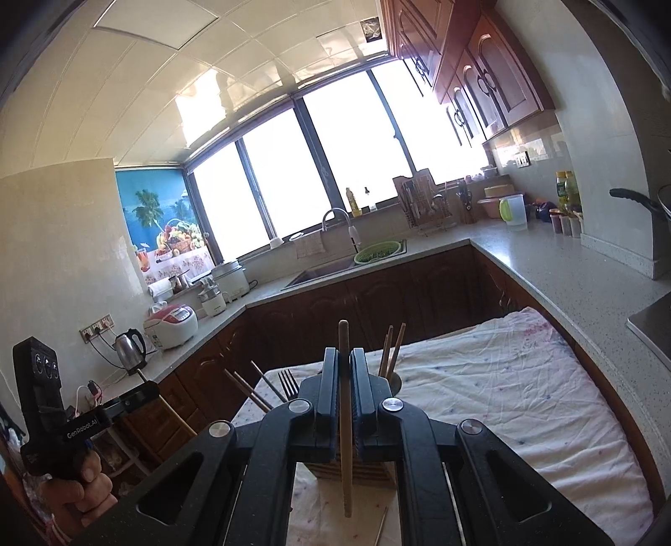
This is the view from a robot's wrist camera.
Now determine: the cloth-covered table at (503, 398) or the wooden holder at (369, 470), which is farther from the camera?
The cloth-covered table

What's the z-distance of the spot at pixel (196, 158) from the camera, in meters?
~2.066 meters

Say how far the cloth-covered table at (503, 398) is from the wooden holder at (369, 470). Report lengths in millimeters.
~250 millimeters

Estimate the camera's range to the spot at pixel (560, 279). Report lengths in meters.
~0.481 meters

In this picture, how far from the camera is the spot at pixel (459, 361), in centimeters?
~48.5 centimeters

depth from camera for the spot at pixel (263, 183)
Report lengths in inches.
~82.4 inches

